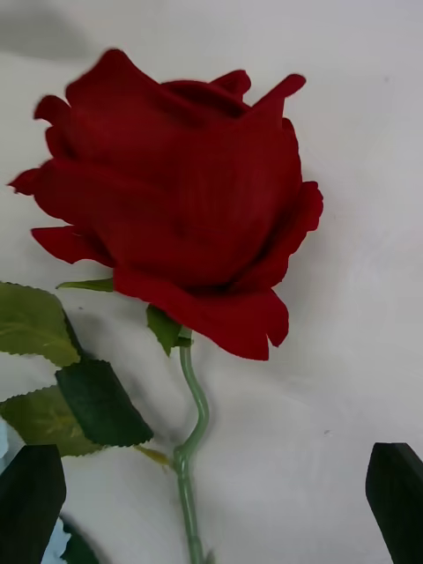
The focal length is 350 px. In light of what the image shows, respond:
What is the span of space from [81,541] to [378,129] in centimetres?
22.4

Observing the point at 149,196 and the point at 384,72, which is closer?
the point at 149,196

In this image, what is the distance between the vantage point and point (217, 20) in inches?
5.22

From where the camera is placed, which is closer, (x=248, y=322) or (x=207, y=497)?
(x=248, y=322)

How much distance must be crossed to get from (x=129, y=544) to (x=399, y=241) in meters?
0.182

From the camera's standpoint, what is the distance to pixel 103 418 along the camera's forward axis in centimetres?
12.3

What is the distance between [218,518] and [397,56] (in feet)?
0.668

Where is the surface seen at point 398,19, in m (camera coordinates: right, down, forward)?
(0.070, -0.096, 0.125)

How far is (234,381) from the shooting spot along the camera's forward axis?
147 millimetres

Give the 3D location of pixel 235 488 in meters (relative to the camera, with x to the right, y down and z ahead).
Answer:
(0.013, 0.092, 0.153)

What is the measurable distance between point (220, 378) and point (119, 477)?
69mm

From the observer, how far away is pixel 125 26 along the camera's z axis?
0.449 feet

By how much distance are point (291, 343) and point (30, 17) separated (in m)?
0.172

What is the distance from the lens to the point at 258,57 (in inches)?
5.20

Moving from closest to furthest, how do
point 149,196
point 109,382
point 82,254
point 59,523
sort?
1. point 149,196
2. point 82,254
3. point 109,382
4. point 59,523

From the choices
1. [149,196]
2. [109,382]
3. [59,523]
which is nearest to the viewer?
[149,196]

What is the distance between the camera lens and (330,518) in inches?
5.88

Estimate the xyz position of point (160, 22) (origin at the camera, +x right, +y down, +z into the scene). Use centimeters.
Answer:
(-1.8, -10.3, 13.5)

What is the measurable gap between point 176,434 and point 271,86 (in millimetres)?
149

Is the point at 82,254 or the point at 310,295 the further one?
the point at 310,295

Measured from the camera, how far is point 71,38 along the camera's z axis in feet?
0.459

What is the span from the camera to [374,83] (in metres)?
0.128

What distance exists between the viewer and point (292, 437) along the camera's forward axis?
0.147m
